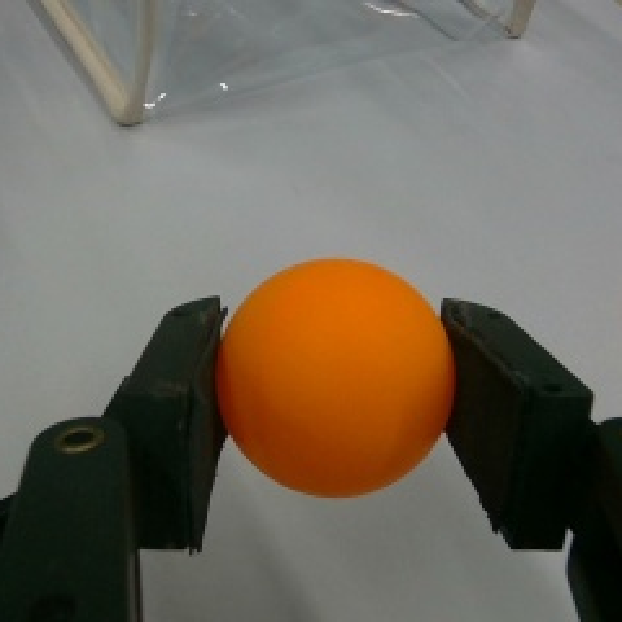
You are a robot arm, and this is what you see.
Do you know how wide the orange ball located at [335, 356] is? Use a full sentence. The orange ball located at [335, 356] measures 1.4 inches across.
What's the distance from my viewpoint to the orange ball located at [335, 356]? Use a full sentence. The estimated depth of the orange ball located at [335, 356] from the camera is 3.0 inches.
